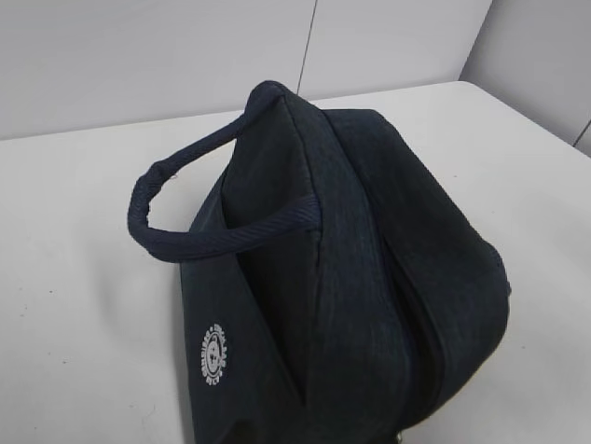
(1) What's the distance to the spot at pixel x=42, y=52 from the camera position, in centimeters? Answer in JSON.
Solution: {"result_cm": 42.3}
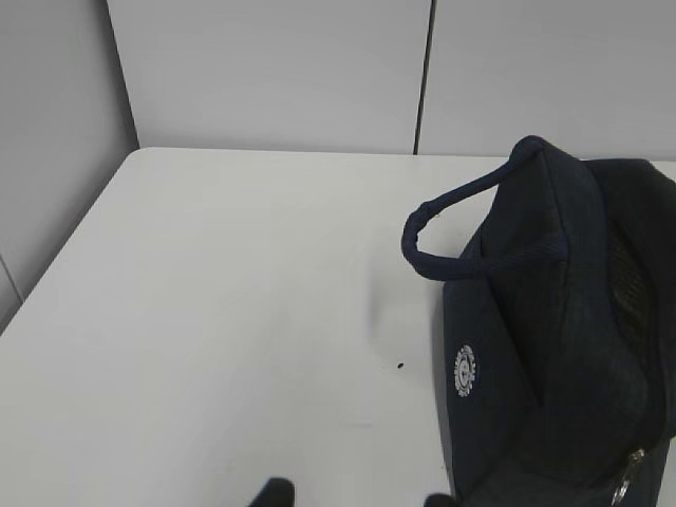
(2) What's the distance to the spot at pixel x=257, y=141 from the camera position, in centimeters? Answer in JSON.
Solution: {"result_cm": 70.5}
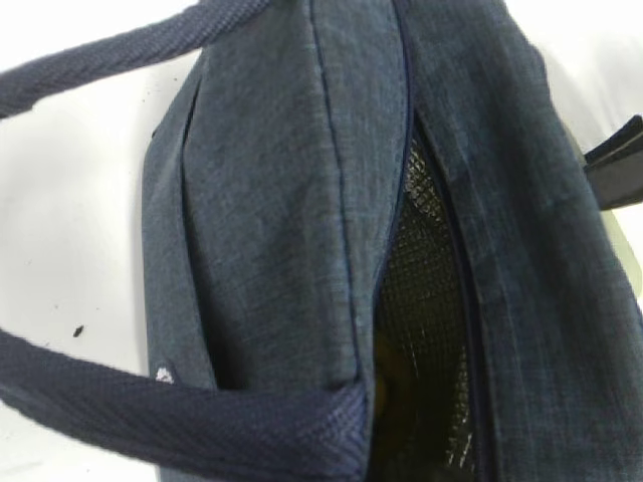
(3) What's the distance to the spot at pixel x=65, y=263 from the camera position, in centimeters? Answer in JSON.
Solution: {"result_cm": 25.6}
